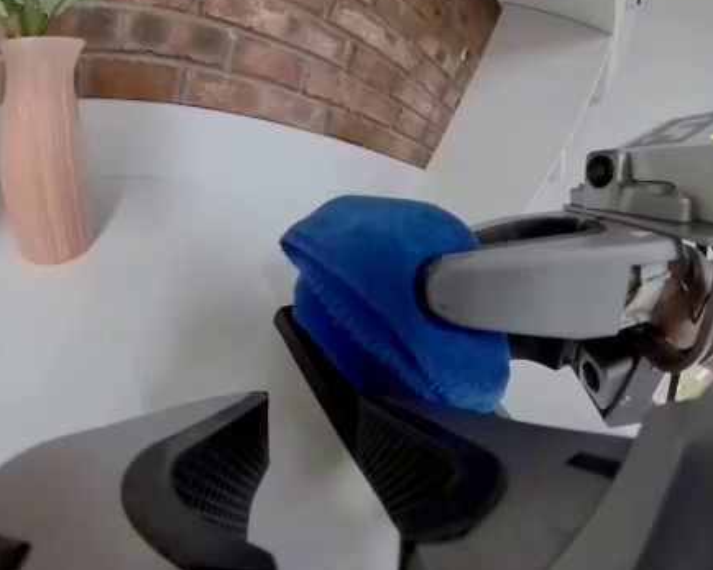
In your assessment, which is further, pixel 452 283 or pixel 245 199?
pixel 245 199

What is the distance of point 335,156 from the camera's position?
1.180ft

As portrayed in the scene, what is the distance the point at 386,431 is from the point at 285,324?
3.01 inches

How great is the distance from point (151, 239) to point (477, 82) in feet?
2.006

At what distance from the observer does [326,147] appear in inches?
13.23

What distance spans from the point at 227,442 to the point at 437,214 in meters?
0.117

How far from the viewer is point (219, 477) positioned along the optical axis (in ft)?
0.224

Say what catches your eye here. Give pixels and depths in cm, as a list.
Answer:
- cloth (385, 298): 8.7 cm

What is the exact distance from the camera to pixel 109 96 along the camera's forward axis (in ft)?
0.493

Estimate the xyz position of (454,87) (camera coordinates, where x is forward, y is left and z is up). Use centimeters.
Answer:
(51.6, -26.8, 48.7)

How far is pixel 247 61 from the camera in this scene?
0.768 feet

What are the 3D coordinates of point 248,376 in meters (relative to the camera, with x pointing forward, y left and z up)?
(0.113, 0.052, -0.047)

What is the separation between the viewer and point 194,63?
19.4 cm

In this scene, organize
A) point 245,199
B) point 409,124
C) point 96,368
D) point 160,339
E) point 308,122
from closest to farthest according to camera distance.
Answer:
point 96,368 < point 160,339 < point 245,199 < point 308,122 < point 409,124

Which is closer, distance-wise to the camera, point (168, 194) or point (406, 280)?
point (406, 280)

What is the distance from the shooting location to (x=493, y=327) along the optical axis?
0.080 metres

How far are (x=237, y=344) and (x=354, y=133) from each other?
46.1 cm

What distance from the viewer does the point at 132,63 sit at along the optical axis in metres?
0.145
